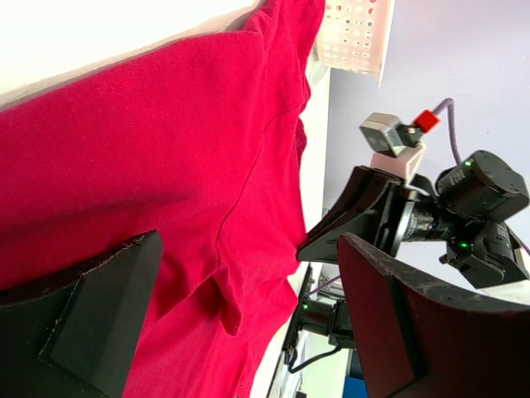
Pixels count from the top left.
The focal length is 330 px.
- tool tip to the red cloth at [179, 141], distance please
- 0.059m
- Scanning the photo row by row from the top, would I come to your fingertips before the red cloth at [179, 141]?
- no
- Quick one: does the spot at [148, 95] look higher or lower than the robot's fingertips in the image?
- higher
